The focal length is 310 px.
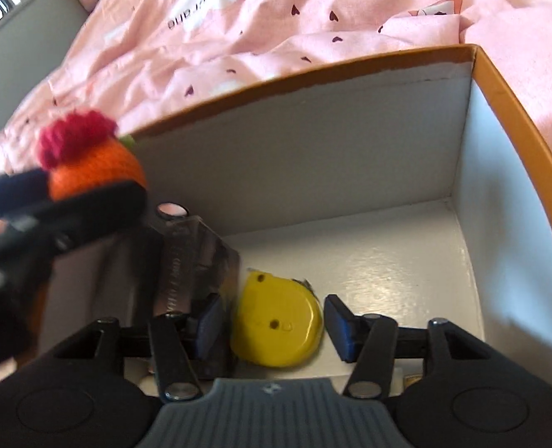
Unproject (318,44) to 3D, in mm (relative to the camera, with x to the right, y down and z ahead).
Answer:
(40, -169, 256)

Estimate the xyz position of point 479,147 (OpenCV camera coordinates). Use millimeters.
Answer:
(98, -37, 125)

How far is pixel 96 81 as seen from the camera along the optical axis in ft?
1.352

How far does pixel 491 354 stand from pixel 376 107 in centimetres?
11.0

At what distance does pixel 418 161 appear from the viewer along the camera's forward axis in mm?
160

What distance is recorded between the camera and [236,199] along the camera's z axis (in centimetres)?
19.2

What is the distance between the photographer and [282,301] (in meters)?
0.139

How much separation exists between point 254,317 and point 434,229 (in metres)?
0.121

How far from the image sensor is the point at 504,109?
9.1cm

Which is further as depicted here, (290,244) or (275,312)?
(290,244)

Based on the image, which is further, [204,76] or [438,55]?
[204,76]

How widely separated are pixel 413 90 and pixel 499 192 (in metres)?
0.060

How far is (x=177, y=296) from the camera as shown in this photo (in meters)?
0.146

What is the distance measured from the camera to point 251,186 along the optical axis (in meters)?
0.180

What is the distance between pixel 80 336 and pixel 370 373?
7.7cm

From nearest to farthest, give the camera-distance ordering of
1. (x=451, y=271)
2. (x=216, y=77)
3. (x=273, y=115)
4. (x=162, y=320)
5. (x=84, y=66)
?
1. (x=162, y=320)
2. (x=273, y=115)
3. (x=451, y=271)
4. (x=216, y=77)
5. (x=84, y=66)

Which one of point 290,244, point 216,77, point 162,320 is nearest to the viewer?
point 162,320

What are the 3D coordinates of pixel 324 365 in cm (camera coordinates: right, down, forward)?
(2.7, 7.9, 16.1)

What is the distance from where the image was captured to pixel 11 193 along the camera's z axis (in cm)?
9.4

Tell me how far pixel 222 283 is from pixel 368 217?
101 millimetres

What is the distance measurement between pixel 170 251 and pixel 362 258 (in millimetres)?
113

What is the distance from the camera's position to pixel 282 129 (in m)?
0.141
